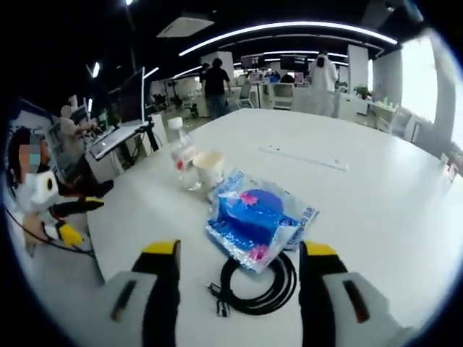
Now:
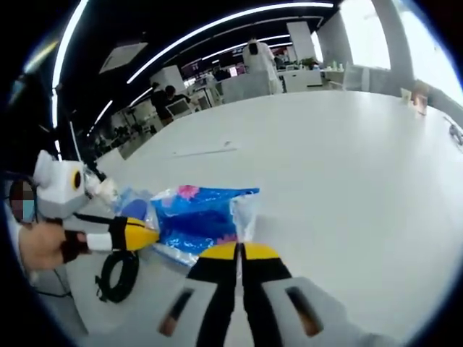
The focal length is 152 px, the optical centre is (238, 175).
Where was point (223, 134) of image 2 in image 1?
[326, 150]
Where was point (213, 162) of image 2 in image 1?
[334, 176]
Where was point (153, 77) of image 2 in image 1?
[204, 57]
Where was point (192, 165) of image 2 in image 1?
[313, 172]
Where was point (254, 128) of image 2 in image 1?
[352, 155]
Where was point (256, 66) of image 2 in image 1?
[318, 79]
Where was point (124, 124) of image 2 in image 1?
[162, 94]
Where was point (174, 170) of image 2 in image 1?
[292, 170]
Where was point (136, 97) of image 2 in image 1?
[182, 71]
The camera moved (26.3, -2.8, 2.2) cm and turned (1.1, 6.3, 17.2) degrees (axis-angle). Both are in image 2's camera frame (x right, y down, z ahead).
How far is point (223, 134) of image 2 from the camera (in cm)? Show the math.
In image 1: (326, 150)
Lens distortion: too large to triangulate
Depth by eye ~ 46.4 cm
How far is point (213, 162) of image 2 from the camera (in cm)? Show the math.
In image 1: (334, 176)
Lens distortion: too large to triangulate
Depth by eye ~ 34.8 cm
